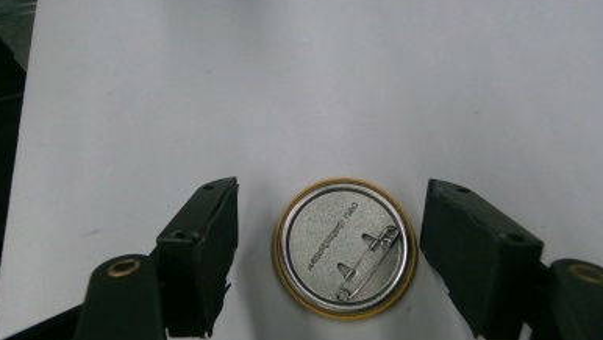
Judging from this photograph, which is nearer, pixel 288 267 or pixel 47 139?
pixel 288 267

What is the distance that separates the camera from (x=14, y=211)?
4.80 inches

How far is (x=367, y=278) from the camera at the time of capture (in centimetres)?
10.3

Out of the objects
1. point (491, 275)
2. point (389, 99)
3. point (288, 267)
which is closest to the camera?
point (491, 275)

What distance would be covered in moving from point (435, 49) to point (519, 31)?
0.035 metres

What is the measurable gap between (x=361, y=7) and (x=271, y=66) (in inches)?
1.88

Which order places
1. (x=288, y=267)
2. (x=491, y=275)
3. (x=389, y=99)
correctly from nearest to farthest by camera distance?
(x=491, y=275) → (x=288, y=267) → (x=389, y=99)

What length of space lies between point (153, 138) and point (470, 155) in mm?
117

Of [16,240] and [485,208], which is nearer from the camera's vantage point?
[485,208]

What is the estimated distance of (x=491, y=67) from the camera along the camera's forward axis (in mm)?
132

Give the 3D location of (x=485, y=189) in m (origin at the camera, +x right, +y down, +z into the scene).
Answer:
(0.062, 0.007, 0.115)

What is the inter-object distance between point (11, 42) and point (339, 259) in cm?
131.2

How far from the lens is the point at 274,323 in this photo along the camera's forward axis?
104 mm

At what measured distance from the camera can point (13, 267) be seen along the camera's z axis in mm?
115

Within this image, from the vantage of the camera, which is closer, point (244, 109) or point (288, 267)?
point (288, 267)

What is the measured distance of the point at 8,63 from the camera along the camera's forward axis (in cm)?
36.9

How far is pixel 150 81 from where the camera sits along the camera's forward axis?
0.139 m

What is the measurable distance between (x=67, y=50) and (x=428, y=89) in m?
0.154

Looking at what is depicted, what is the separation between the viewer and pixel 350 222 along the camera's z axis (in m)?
0.111

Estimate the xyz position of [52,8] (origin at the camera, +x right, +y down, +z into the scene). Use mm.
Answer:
(-117, -76, 157)

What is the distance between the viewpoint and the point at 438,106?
0.417 ft

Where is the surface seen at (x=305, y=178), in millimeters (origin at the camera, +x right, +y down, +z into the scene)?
(1, 3, 120)

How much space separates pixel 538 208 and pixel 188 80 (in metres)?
0.136
